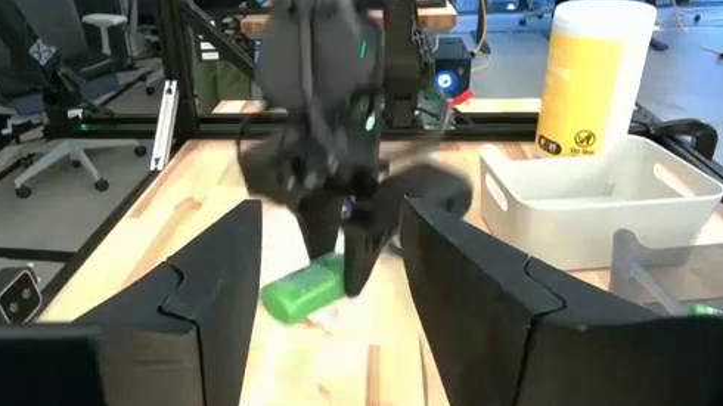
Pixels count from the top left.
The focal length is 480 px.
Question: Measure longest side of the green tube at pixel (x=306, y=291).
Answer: about 2.5 inches

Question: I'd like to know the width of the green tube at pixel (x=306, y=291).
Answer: about 1.2 inches

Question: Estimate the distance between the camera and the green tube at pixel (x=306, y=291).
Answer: about 13.9 inches

